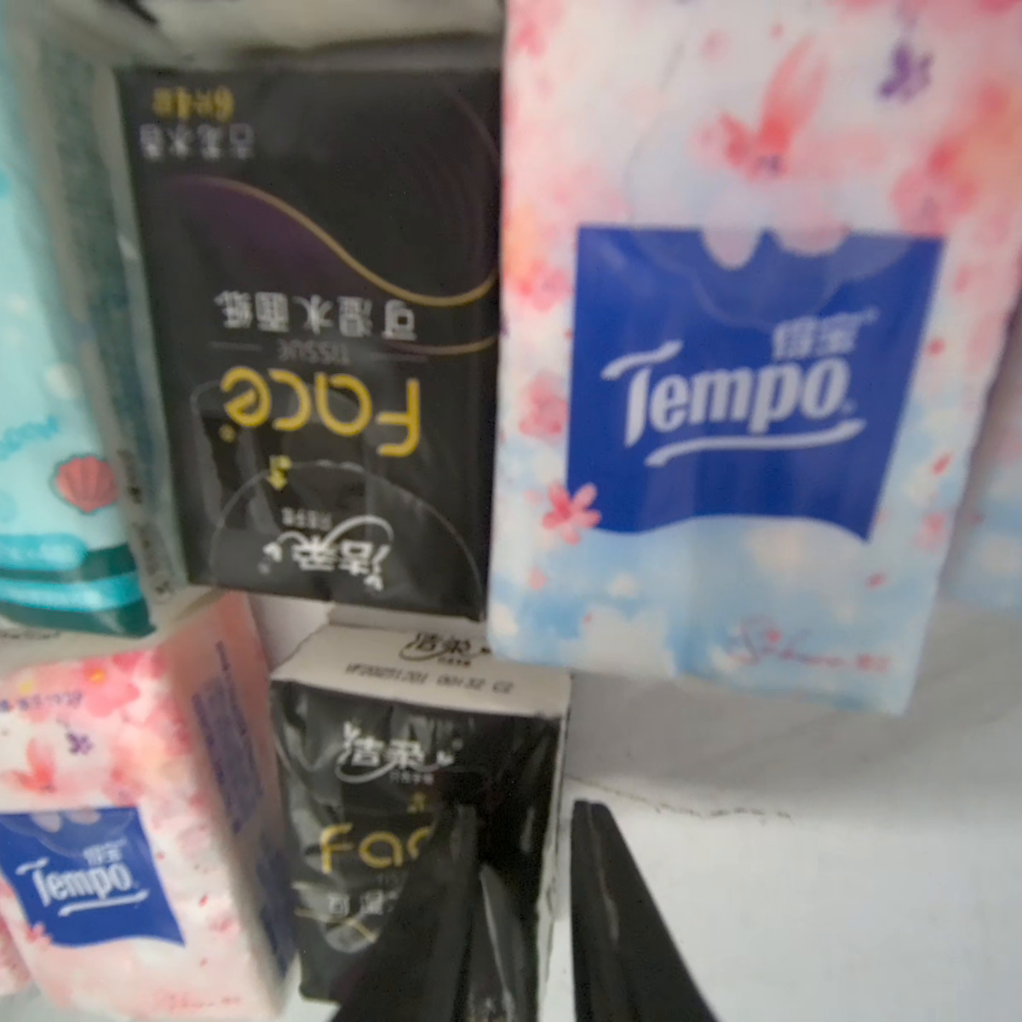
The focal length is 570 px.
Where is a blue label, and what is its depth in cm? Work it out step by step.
Pixel: (742, 374)
Endpoints: (573, 378), (907, 388)
Size in the image = sqrt((907 - 573)**2 + (388 - 378)**2) = 334 px
True size ~ 3.2 cm
Depth = focal length * true size / size in the image = 570 * 3.2 / 334 = 5.5 cm
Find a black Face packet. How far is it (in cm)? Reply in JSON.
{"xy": [316, 179], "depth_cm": 6.5}
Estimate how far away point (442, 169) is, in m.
0.06
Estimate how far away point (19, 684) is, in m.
0.09
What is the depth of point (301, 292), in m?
0.07
